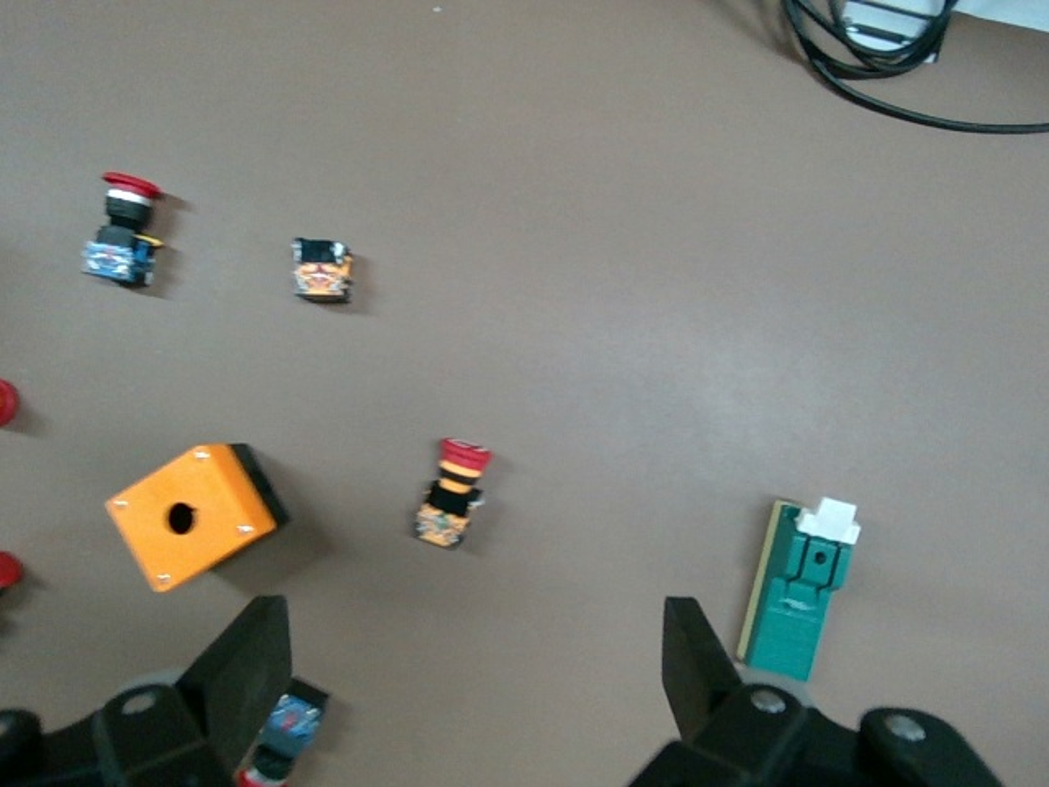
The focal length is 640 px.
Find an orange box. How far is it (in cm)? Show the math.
Location: (208, 504)
Edge pixels: (169, 464), (225, 559)
Size in the image = sqrt((225 - 169)^2 + (559 - 464)^2) = 110 px
True size ≈ 7.3 cm
Distance from the camera = focal length * true size / size in the image = 640 * 7.3 / 110 = 42.5 cm
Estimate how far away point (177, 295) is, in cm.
48.8
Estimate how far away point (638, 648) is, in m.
0.472
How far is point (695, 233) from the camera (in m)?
0.481
